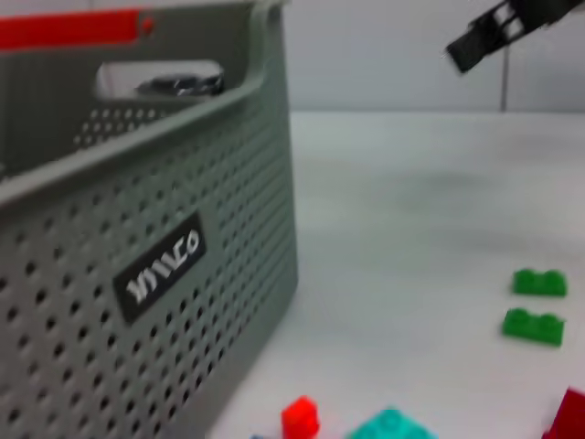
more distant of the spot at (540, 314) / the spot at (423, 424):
The spot at (540, 314).
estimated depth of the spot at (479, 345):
32.4cm.
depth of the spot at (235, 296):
28.0cm.
